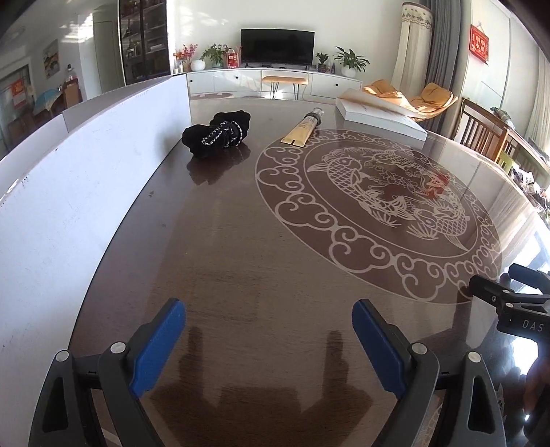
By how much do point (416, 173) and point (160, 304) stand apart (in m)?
0.352

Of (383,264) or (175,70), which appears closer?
(383,264)

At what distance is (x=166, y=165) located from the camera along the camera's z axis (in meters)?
0.253

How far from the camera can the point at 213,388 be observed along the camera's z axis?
9.4 centimetres

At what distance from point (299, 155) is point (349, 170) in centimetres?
6.6

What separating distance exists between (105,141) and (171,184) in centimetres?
9.2

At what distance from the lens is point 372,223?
0.194 m

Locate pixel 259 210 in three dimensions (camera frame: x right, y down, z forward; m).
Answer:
(-0.014, -0.011, 0.196)

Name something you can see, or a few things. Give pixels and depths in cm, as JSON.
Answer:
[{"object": "white board", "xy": [91, 191], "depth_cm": 13.0}, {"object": "flat white box", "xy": [380, 117], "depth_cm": 40.3}, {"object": "gold tube", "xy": [303, 130], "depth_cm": 31.8}]

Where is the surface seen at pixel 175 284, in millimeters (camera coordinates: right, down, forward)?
(-68, 41, 139)

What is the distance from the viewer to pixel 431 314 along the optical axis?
12.8cm

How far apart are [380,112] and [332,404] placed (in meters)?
0.539

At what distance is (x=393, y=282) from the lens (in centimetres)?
14.9

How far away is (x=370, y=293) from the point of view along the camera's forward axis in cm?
14.2

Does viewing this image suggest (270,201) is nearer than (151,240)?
No

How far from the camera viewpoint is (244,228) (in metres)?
0.180

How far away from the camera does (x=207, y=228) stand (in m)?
0.178

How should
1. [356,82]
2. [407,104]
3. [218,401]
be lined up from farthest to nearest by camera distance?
1. [356,82]
2. [407,104]
3. [218,401]
